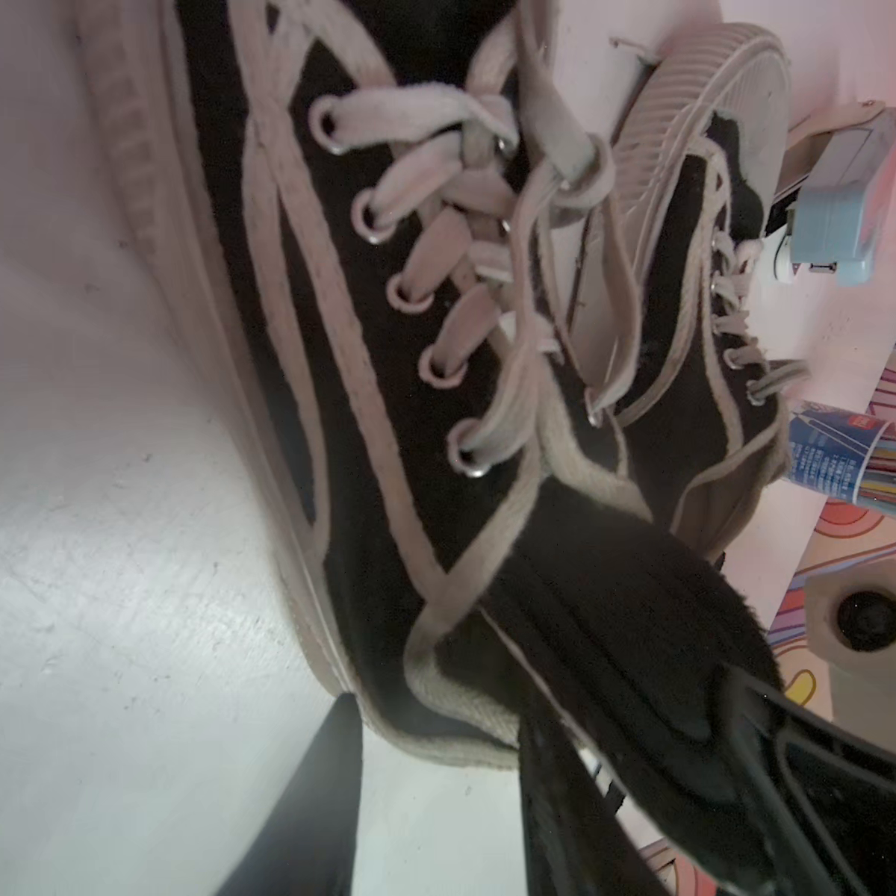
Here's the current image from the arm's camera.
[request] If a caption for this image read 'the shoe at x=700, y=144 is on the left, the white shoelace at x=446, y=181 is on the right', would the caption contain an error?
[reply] yes
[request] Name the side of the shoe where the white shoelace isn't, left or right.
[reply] right
